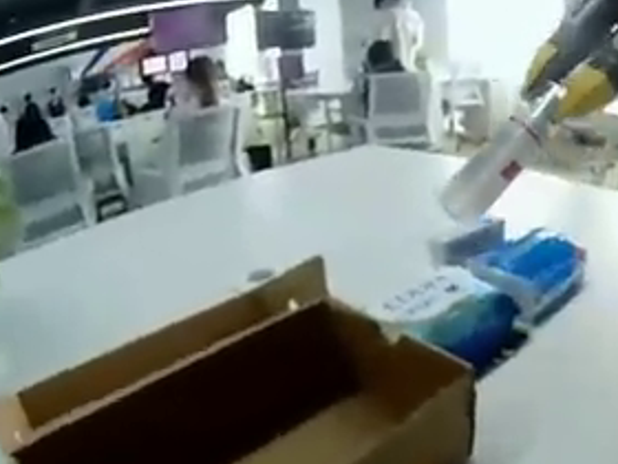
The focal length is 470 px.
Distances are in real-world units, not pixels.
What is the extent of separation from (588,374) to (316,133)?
4.431 meters

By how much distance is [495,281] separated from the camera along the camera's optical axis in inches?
18.44

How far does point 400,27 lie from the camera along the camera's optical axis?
337.2cm

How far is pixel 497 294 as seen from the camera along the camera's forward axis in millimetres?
411

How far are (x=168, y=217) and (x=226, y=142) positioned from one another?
1.627 metres

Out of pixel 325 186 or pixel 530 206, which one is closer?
pixel 530 206

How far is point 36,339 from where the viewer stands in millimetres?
574

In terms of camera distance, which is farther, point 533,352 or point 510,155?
point 533,352

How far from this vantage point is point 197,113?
2342mm

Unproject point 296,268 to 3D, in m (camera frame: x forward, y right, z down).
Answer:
(0.439, -0.012, 0.034)

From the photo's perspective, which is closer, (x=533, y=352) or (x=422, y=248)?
(x=533, y=352)

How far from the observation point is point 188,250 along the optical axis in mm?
793

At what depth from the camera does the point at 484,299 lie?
40.1 centimetres

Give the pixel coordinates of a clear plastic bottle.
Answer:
(486, 175)

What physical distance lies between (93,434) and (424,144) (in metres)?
3.166

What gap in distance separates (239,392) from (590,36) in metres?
0.377

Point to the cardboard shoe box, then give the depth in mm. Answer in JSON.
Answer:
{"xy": [268, 438], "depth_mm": 358}

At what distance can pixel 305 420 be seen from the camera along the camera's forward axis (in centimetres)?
37.3

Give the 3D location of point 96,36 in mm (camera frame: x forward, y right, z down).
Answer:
(6059, -3300, -2906)
